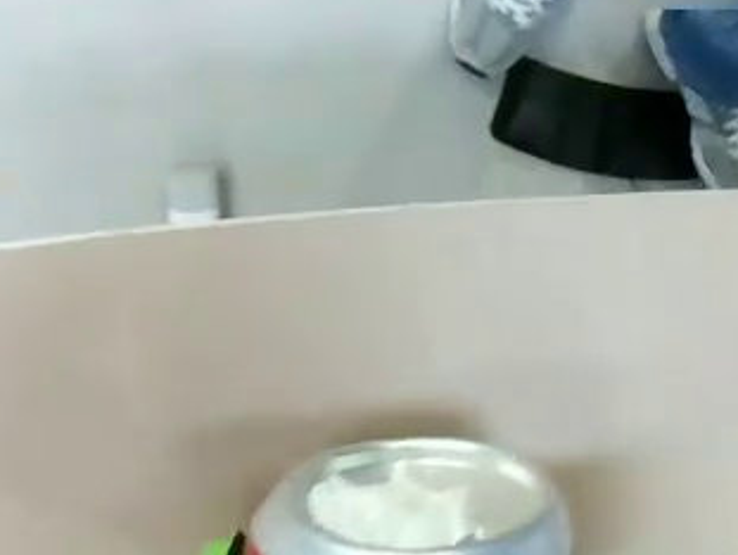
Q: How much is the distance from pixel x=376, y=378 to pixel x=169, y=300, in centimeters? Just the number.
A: 4.0
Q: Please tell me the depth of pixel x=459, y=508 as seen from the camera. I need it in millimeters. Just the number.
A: 132
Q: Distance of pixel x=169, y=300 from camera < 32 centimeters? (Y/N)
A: Y
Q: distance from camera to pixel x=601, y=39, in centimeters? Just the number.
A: 98.5
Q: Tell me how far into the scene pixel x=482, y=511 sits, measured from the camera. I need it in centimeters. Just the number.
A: 13.1
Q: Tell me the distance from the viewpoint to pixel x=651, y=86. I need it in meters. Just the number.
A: 1.003
